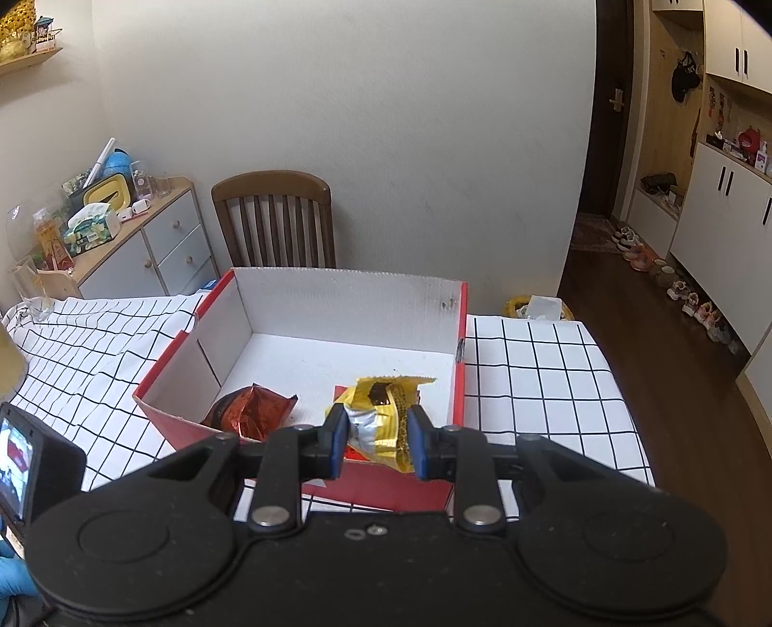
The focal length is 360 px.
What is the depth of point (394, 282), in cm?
38.0
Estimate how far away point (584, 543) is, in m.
0.04
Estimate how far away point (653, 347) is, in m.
1.42
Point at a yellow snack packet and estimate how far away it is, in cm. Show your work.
Position in the image: (376, 403)
Edges: (368, 459), (388, 377)
Apparent size = √((388 − 368)² + (459 − 377)²) = 84 px
Actual size ≈ 3.6 cm
Depth = focal length × actual size ÷ apparent size = 360 × 3.6 ÷ 84 = 15.4 cm
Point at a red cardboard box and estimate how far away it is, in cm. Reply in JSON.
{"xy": [301, 332], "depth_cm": 45.3}
